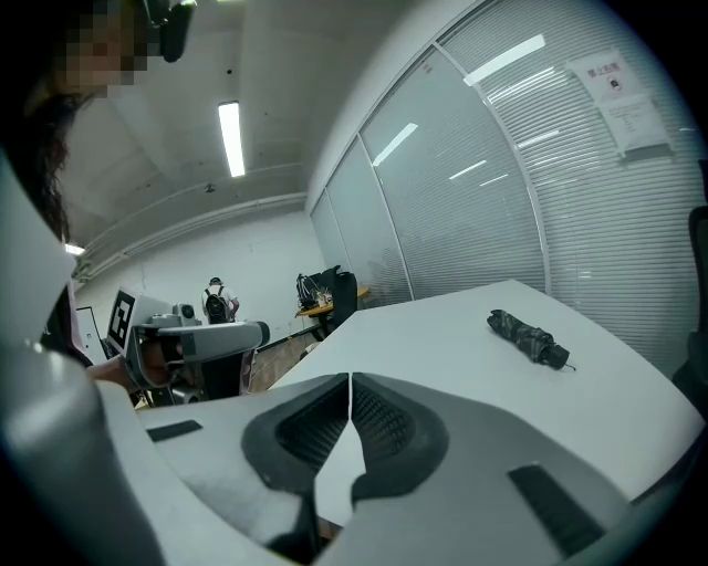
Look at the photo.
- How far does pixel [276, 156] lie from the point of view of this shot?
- 232.4 centimetres
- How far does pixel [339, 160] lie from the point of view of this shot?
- 167.3 centimetres
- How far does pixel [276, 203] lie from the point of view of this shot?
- 254.2 centimetres
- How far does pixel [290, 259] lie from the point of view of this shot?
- 293.9 centimetres
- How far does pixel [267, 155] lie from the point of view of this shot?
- 219.5 centimetres
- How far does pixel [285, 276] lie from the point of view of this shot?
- 289.8 centimetres
